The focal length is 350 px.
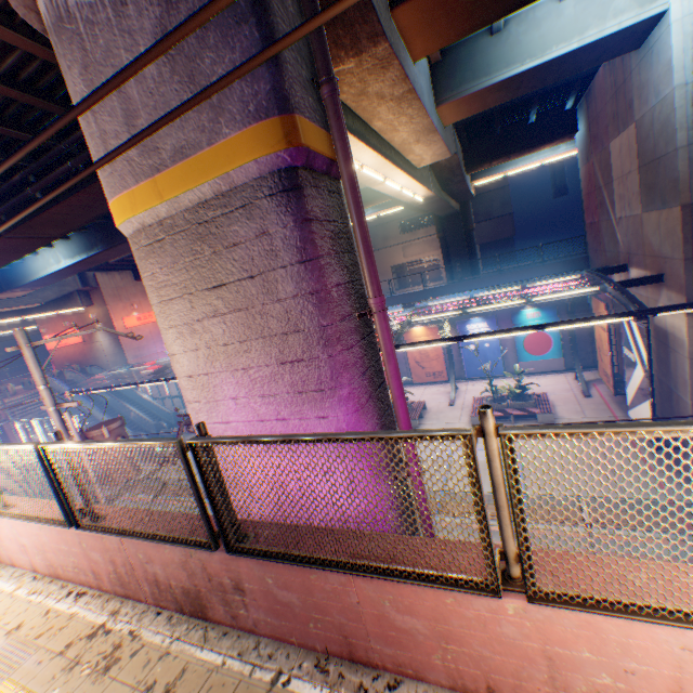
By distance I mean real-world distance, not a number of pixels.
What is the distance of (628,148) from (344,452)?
15.4m

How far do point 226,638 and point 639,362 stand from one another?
14.3 metres

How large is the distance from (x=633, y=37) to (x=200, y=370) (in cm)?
1448

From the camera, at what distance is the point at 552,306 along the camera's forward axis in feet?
71.7

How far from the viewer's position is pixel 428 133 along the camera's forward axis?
10906mm

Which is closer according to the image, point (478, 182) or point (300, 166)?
point (300, 166)

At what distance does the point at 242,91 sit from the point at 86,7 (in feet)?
8.04

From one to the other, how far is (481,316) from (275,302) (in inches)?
860

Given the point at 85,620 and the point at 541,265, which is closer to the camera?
the point at 85,620

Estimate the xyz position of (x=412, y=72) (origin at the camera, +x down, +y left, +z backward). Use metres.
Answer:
(-6.26, -1.49, -7.90)

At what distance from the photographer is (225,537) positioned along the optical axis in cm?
322

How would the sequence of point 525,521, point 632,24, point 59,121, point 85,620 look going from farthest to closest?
1. point 632,24
2. point 85,620
3. point 525,521
4. point 59,121

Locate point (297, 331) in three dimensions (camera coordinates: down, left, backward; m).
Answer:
(-0.18, 0.61, -4.32)

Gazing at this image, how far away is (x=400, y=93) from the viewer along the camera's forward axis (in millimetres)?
7895

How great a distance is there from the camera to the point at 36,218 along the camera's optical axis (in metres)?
12.2

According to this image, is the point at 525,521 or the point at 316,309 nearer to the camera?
the point at 525,521

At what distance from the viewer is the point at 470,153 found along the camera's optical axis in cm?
2081

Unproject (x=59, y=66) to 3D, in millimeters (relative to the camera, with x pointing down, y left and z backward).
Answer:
(-6169, 6336, -7637)

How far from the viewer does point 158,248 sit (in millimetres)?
4824

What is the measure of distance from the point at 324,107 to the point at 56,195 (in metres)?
3.39

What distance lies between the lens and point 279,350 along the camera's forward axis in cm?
450

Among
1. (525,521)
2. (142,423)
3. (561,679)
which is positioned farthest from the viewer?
(142,423)

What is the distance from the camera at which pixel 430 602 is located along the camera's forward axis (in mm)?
2547
